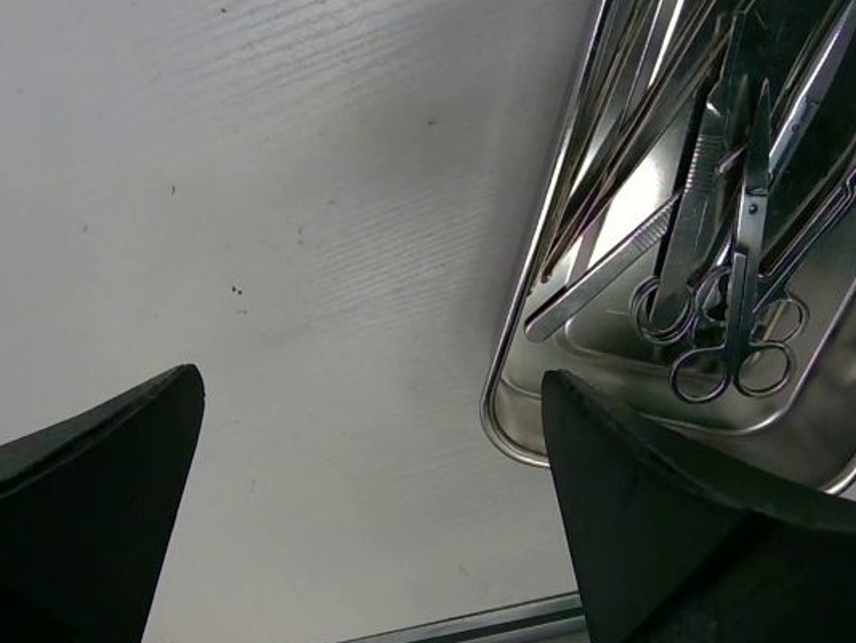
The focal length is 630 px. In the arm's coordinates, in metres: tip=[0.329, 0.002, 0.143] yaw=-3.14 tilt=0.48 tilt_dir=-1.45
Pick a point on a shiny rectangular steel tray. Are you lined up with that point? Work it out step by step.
Shiny rectangular steel tray: pixel (823, 358)
Going straight down, the gripper lands at: (405, 229)
Gap right in the image ≈ 0.185 m
Gap up in the image ≈ -0.054 m
Image right, in the arm's axes = (cos(yaw), sin(yaw)) = (cos(-3.14), sin(-3.14)) = (-1.000, -0.002)
Image up, in the arm's axes = (-sin(yaw), cos(yaw)) = (0.002, -1.000)
Move = gap right × image right + gap up × image up = 0.185 × (-1.000, -0.002) + (-0.054) × (0.002, -1.000) = (-0.185, 0.054) m
New position = tip + move = (0.329, 0.002) + (-0.185, 0.054) = (0.144, 0.056) m
Length of the move = √((-0.185)² + 0.054²) = 0.193 m
Lined up (within 0.02 m)? 0.193 ≥ 0.02, so no
